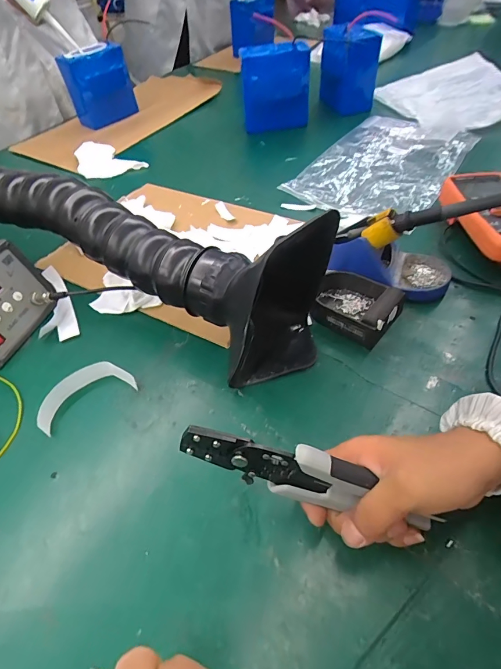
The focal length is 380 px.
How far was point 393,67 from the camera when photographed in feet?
4.164

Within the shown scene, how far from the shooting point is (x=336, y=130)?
34.61 inches

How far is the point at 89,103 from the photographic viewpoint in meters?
0.850

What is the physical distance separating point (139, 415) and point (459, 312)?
1.266 ft

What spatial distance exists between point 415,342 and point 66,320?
43.4cm

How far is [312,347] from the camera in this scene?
43.4 cm

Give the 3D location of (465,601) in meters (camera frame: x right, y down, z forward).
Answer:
(0.153, 0.189, 0.269)

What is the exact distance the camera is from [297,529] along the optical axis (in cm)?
31.2

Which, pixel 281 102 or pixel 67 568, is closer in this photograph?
pixel 67 568

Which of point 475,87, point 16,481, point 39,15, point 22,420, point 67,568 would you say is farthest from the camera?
point 475,87

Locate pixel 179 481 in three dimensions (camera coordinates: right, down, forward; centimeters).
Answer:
(-6.5, 13.5, 34.8)

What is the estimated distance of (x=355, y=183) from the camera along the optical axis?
63.9 centimetres

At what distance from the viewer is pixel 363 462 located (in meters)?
0.269

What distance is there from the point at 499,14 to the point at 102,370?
2065 mm

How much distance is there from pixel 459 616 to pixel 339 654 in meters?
0.088

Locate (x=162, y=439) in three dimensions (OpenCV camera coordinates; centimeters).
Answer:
(-8.7, 10.4, 37.5)

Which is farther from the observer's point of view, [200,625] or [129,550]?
[129,550]

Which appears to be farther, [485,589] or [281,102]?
[281,102]

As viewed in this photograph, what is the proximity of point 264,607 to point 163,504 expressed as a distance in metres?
0.117

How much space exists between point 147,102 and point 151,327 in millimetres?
715

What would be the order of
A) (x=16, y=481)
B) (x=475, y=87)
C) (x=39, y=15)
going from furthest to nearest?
(x=475, y=87) → (x=39, y=15) → (x=16, y=481)

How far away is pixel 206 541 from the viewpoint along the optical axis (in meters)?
0.310

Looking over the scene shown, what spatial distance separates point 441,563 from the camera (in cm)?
28.5
